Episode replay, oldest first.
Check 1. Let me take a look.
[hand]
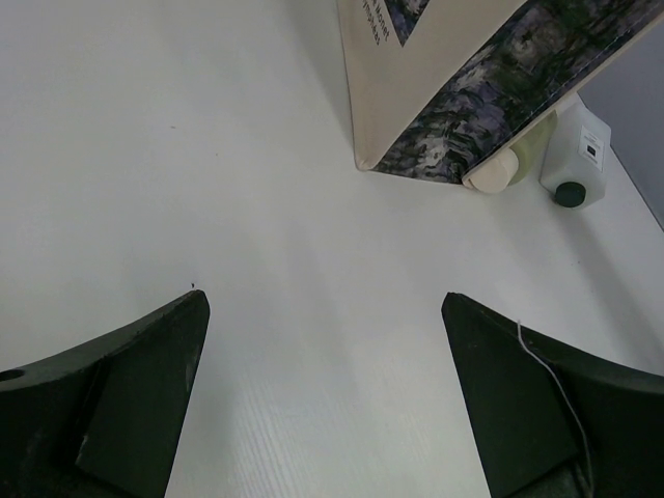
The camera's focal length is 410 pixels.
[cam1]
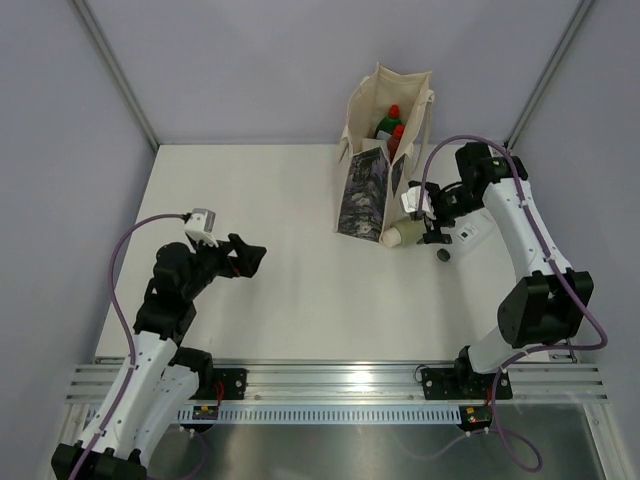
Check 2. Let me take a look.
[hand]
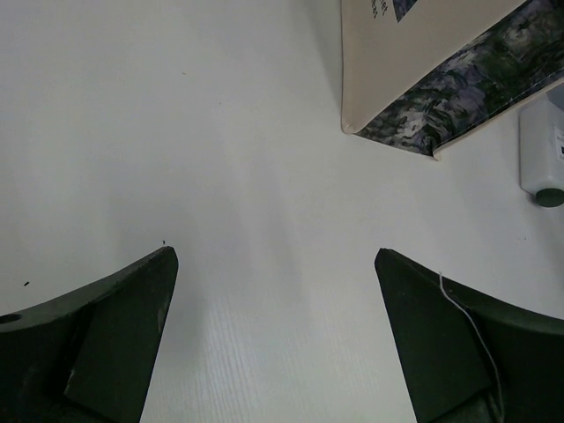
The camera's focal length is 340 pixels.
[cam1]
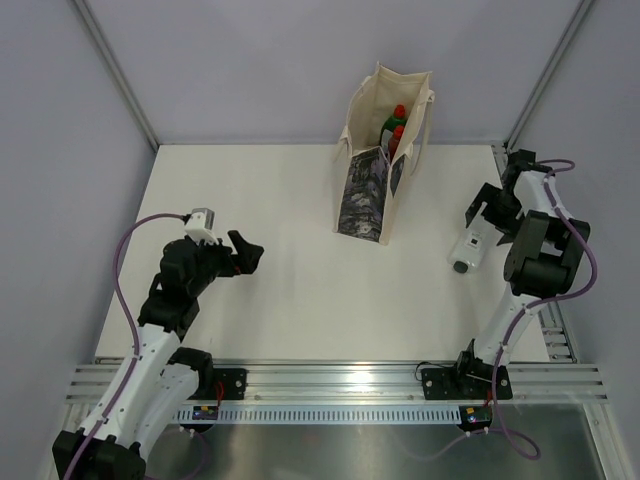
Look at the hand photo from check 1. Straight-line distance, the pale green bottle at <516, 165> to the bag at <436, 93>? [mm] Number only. 172
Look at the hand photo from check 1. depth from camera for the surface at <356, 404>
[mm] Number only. 336
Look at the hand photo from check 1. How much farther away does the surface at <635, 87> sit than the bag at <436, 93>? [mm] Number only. 362
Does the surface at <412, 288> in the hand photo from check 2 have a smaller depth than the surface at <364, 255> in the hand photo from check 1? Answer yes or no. yes
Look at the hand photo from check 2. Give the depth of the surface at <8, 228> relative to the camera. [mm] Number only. 250
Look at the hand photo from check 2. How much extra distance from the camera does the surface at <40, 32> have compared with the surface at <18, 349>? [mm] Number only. 242
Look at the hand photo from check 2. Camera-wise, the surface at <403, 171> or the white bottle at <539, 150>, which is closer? surface at <403, 171>
